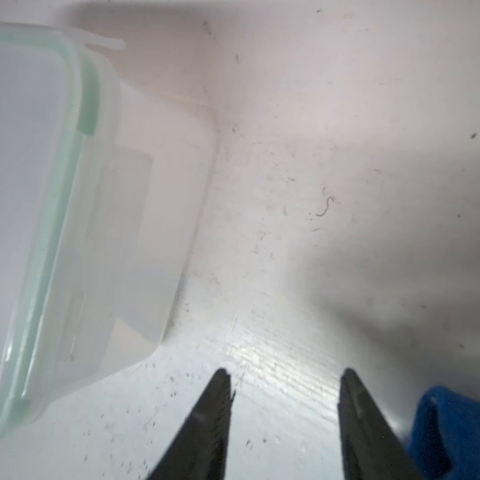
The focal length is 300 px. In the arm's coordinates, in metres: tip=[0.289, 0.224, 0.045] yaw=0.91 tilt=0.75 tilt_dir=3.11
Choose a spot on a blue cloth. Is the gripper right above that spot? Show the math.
Blue cloth: at (469, 445)
Going straight down, the gripper lands at: (324, 349)
Gap right in the image: about 0.051 m
Gap up in the image: about -0.016 m
Image right, in the arm's axes = (cos(yaw), sin(yaw)) = (cos(0.91), sin(0.91)) = (0.614, 0.790)
Image up, in the arm's axes = (-sin(yaw), cos(yaw)) = (-0.790, 0.614)
Move = gap right * image right + gap up * image up = 0.051 * (0.614, 0.790) + (-0.016) * (-0.790, 0.614) = (0.044, 0.030) m
New position = tip + move = (0.289, 0.224) + (0.044, 0.030) = (0.333, 0.254) m
Distance to move = sqrt(0.044^2 + 0.030^2) = 0.053 m
Lined up (within 0.02 m)? 0.053 >= 0.02, so no
